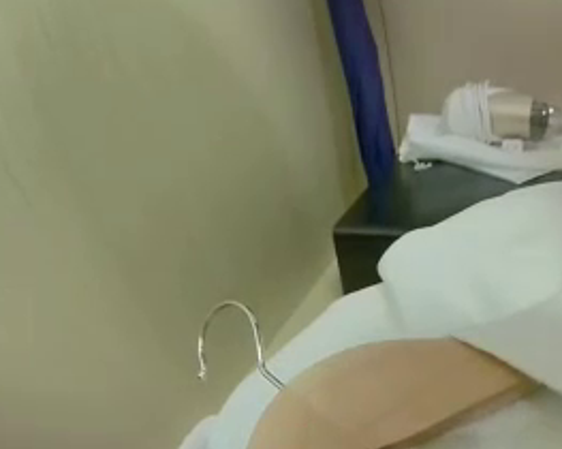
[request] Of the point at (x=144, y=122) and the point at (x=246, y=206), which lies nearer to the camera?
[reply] The point at (x=144, y=122).
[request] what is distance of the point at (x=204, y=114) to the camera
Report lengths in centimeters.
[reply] 35.4 cm.
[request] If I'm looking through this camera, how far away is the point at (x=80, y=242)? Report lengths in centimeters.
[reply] 25.1 cm.
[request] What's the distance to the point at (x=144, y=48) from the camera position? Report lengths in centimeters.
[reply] 29.6 cm.
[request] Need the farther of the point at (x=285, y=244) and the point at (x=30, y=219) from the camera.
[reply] The point at (x=285, y=244).
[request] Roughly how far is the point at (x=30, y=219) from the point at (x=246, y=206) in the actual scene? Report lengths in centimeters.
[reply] 23.7 cm.
